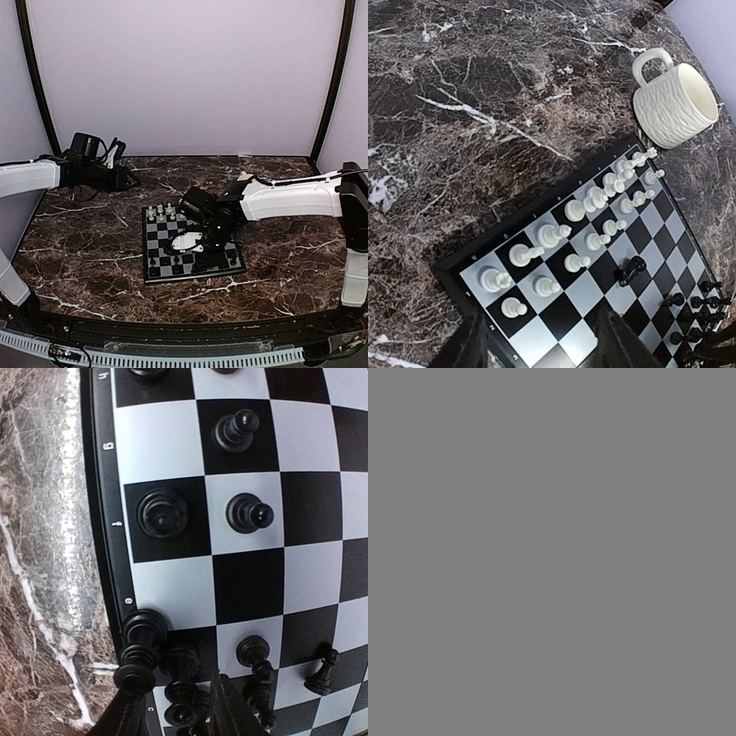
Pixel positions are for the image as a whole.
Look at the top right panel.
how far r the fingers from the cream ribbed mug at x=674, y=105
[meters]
0.33 m
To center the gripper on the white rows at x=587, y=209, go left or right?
Right
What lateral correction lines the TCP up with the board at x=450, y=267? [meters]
0.06 m left
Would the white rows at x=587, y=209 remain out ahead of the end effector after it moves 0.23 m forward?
Nope
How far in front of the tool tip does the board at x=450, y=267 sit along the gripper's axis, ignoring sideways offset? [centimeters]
10 cm
